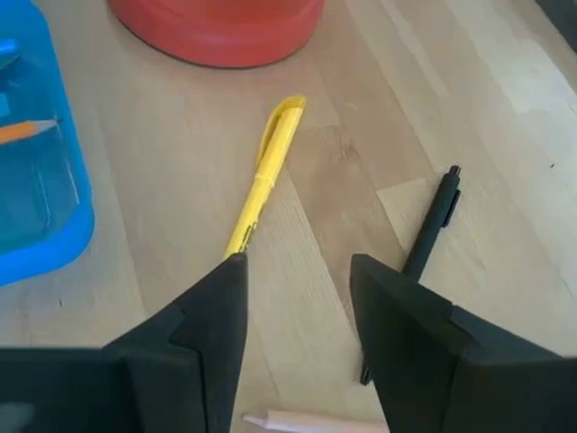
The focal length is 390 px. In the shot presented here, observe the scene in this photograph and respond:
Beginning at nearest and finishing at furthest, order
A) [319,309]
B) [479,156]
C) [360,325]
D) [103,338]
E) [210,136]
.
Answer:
[360,325] < [103,338] < [319,309] < [210,136] < [479,156]

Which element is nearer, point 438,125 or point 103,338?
point 103,338

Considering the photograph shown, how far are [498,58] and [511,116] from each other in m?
0.059

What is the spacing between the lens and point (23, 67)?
0.194 m

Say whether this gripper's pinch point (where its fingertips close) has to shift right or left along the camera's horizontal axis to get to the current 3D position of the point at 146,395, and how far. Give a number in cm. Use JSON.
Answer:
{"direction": "left", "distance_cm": 1.9}

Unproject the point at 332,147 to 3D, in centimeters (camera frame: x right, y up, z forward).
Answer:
(2.6, 4.1, 23.7)

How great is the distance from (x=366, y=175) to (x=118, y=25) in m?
0.177

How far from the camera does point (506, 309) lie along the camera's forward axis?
0.222m

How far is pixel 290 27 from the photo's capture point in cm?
24.0

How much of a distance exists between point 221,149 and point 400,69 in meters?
0.151

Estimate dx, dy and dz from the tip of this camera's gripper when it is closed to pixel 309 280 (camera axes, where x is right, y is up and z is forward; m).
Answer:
(0.008, -0.013, 0.087)

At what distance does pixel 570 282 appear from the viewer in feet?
0.795

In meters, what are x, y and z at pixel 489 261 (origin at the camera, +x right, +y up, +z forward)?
(0.115, -0.026, 0.233)

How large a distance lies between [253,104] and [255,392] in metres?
0.159

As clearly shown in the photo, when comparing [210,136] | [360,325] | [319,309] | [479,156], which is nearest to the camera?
[360,325]

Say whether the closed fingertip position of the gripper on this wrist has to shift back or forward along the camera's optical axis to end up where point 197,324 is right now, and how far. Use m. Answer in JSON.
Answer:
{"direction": "back", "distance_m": 0.042}

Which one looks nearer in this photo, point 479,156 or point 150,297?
point 150,297

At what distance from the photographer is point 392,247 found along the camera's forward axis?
8.60 inches

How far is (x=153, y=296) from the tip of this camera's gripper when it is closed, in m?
0.092

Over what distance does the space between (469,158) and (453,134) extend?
19 millimetres

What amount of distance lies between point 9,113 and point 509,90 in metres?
0.333

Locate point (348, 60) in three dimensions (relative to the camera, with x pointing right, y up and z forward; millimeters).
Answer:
(40, 107, 273)

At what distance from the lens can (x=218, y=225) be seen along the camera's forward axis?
0.643ft

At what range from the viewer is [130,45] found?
9.02 inches

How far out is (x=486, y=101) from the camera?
0.293m

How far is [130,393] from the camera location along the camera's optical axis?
3.9 centimetres

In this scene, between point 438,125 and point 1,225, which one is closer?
point 1,225
